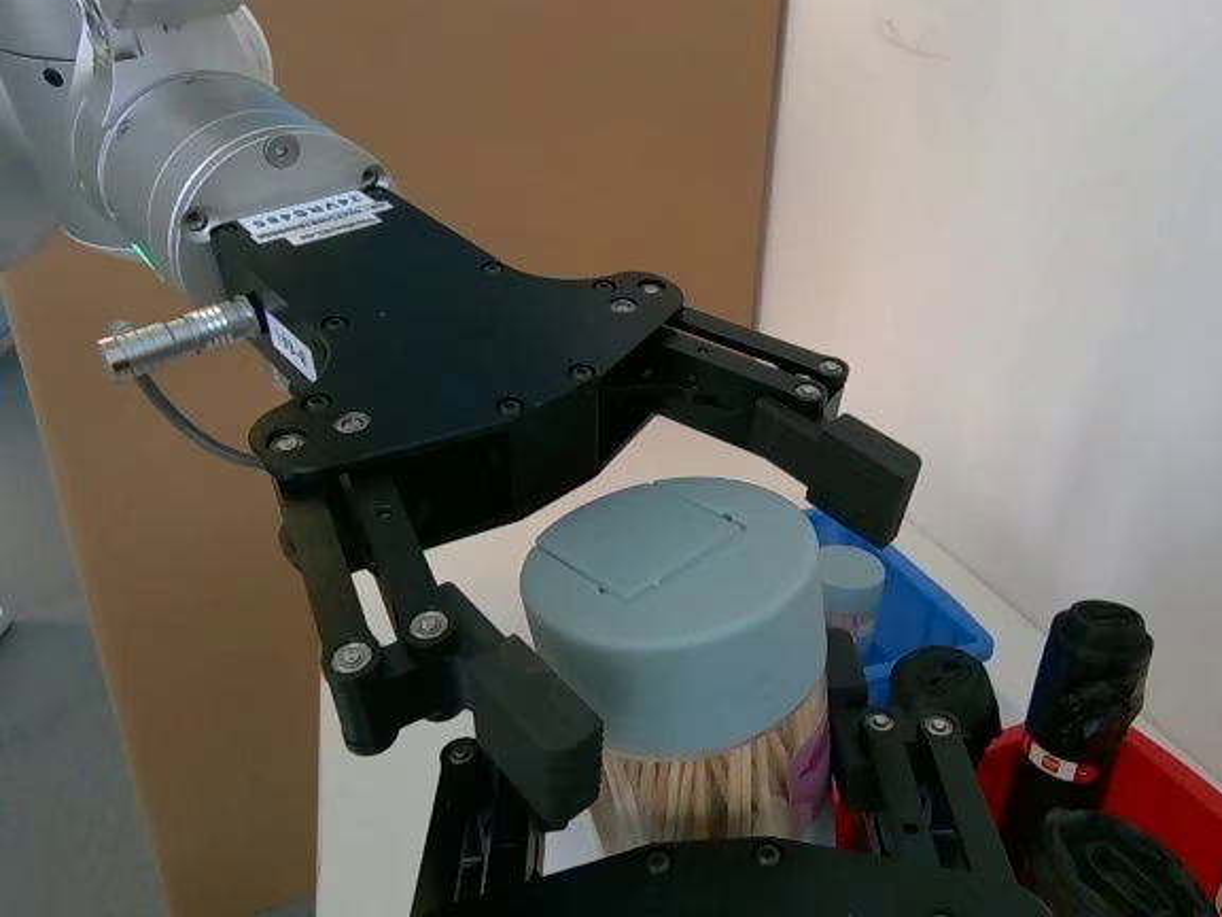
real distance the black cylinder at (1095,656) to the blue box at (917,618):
19.0 centimeters
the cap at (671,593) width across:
4.5 centimeters
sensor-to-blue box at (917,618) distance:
53.6 centimeters
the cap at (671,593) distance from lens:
12.3 centimeters
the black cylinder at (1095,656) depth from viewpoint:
34.9 centimeters
